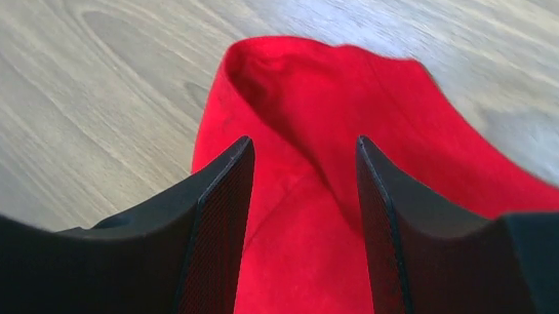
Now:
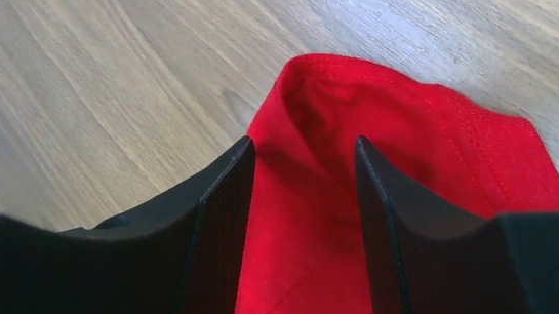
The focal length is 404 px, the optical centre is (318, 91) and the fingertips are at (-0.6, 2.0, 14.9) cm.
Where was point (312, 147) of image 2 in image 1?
[260, 114]
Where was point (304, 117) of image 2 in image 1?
[249, 89]
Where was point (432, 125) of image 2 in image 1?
[345, 75]
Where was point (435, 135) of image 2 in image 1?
[349, 85]
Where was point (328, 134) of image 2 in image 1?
[271, 101]
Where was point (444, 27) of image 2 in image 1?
[347, 1]
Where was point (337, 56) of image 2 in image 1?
[269, 37]
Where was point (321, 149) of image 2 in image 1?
[268, 114]
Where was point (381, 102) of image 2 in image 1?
[307, 67]
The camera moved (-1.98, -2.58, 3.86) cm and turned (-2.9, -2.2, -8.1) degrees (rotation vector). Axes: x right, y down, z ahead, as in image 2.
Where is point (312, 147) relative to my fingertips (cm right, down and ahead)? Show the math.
Match in image 1: (260, 114)
Lens distortion: small
With the camera's turn undone = (260, 114) rotated by (2.9, 2.2, 8.1) degrees = (275, 86)
Disparity in y = 86 − 147 = -61 px
Pixels from centre = 86 − 91 = -5 px
Depth = (focal length × move down − pixels from centre × move ahead) / disparity = (404 × (-2.58) − (-5) × 3.86) / (-61) = (-1042.32 − (-19.3)) / (-61) = -1023.02 / (-61) = 16.8 cm
Right of the camera = (x − centre x) × depth / focal length = (312 − 318) × 16.8 / 404 = -0.2 cm
Down from the camera = (y − centre y) × depth / focal length = (147 − 91) × 16.8 / 404 = 2.3 cm
Offset = (right, down, depth) − fingertips = (-0.2, 2.3, 16.8) − (-0.6, 2.0, 14.9) = (0.4, 0.3, 1.9) cm
If I closed now, would that point be between the fingertips? maybe
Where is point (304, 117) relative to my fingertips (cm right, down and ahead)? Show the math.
Match in image 1: (249, 89)
Lens distortion: small
With the camera's turn undone = (249, 89) rotated by (2.9, 2.2, 8.1) degrees = (267, 60)
Disparity in y = 60 − 117 = -57 px
Pixels from centre = 60 − 91 = -31 px
Depth = (focal length × move down − pixels from centre × move ahead) / disparity = (404 × (-2.58) − (-31) × 3.86) / (-57) = (-1042.32 − (-119.66)) / (-57) = -922.66 / (-57) = 16.2 cm
Right of the camera = (x − centre x) × depth / focal length = (304 − 318) × 16.2 / 404 = -0.6 cm
Down from the camera = (y − centre y) × depth / focal length = (117 − 91) × 16.2 / 404 = 1.0 cm
Offset = (right, down, depth) − fingertips = (-0.6, 1.0, 16.2) − (-0.6, 2.0, 14.9) = (0.0, -1.0, 1.3) cm
If I closed now, would that point be between the fingertips? maybe
